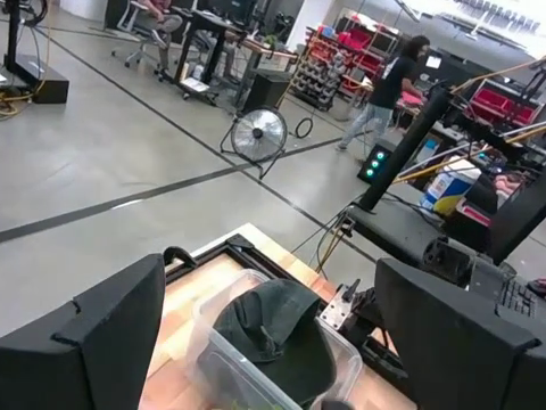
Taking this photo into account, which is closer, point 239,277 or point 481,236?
point 239,277

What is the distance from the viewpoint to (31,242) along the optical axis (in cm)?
176.2

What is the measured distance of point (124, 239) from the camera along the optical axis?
208.1cm

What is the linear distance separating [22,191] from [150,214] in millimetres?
760

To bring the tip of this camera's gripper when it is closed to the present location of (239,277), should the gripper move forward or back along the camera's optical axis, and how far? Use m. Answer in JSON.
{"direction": "forward", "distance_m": 0.555}

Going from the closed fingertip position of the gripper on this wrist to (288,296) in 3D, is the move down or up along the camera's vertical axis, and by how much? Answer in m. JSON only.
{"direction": "down", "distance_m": 0.134}

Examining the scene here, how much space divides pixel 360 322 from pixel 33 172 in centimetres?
227.5

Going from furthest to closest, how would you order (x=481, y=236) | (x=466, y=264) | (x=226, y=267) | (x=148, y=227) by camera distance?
(x=148, y=227)
(x=481, y=236)
(x=226, y=267)
(x=466, y=264)

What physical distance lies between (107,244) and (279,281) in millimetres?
1643

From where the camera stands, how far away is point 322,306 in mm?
917

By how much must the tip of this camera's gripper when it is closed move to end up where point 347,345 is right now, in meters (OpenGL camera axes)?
(0.123, -0.216, -0.518)

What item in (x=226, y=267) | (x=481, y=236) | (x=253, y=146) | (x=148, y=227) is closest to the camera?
(x=226, y=267)

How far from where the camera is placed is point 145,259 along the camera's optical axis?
0.315ft

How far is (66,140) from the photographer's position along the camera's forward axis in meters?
2.69

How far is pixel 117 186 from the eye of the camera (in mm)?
2481

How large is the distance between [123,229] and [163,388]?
1741 millimetres

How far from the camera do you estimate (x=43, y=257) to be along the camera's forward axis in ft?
5.63

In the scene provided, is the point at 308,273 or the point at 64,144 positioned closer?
the point at 308,273

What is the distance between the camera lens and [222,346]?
53.0 centimetres

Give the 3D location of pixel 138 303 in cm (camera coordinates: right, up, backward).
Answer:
(-3.1, -2.2, -8.1)

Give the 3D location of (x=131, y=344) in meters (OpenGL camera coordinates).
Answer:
(-0.031, -0.030, -0.077)

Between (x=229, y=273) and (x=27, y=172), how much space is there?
198.6 centimetres

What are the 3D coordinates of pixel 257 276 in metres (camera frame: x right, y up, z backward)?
(-0.031, -0.134, -0.692)

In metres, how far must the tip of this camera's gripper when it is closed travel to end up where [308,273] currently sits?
0.96

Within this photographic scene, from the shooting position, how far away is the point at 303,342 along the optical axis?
1.984 ft

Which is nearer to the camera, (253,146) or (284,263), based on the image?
(284,263)

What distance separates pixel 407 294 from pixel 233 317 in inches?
22.11
